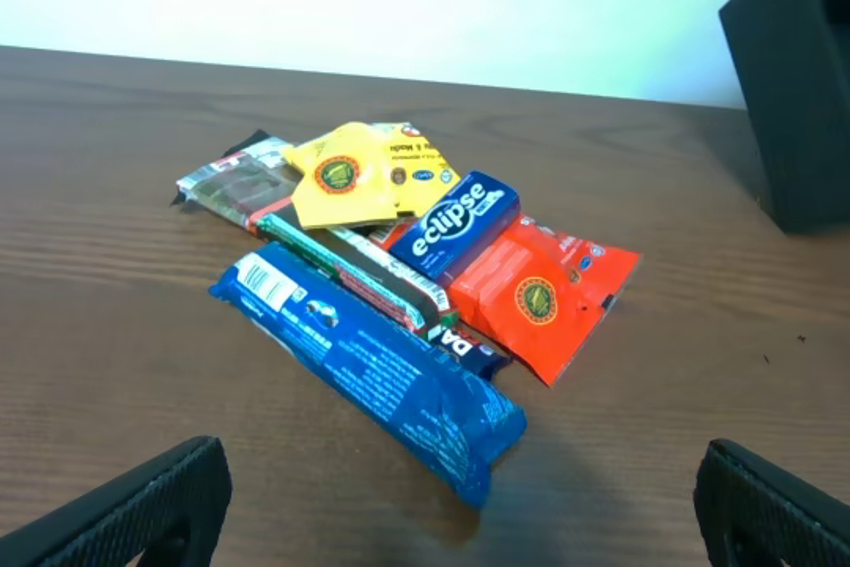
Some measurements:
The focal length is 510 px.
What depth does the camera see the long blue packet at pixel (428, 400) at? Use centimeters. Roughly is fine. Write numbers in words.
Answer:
twenty-three centimetres
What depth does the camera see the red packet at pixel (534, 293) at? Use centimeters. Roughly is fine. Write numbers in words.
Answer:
twenty-nine centimetres
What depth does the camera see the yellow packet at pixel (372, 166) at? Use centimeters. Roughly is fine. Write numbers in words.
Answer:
thirty-one centimetres
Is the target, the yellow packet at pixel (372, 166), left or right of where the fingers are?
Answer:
left
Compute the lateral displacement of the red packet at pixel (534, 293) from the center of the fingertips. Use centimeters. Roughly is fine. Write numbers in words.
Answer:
four centimetres to the right
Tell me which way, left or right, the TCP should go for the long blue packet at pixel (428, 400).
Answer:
left
